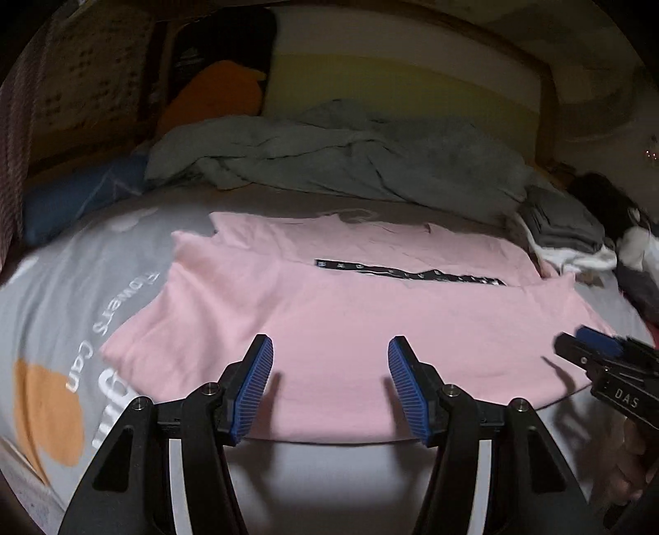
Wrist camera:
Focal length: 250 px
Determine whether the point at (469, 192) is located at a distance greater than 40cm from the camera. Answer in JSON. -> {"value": true}
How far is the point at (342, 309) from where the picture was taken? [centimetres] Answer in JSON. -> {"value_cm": 19.1}
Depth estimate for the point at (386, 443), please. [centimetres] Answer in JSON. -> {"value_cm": 10.9}
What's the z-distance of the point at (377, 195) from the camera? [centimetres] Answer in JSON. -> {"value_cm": 58.2}
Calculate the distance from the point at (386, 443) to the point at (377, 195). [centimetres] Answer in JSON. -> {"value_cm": 55.6}
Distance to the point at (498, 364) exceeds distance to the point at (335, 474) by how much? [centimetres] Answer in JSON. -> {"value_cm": 5.6}
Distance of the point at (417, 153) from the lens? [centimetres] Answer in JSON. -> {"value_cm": 74.5}
